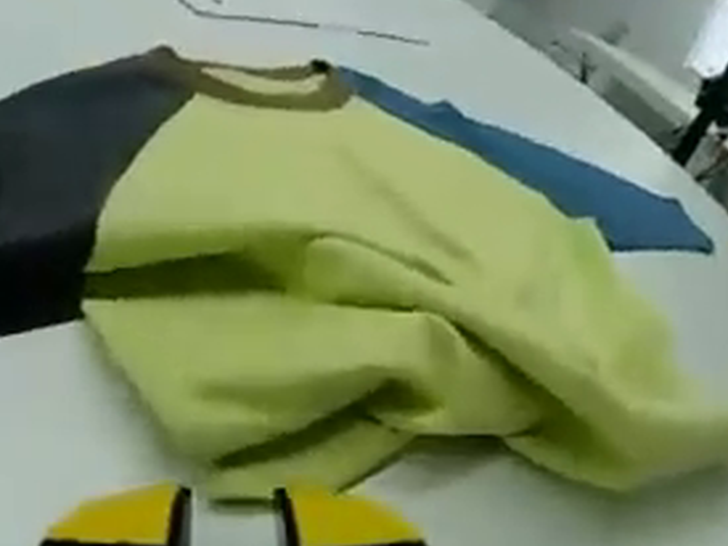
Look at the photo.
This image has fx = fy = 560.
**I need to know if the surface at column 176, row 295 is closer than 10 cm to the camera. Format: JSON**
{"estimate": false}

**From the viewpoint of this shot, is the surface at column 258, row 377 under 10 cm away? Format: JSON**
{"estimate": false}

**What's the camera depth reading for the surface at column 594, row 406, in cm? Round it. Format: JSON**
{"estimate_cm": 18}

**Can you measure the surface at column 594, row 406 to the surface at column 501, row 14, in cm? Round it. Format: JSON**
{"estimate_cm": 526}

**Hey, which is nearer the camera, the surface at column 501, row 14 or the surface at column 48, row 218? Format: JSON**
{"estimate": "surface at column 48, row 218"}

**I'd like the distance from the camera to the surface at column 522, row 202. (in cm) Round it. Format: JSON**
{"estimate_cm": 34}

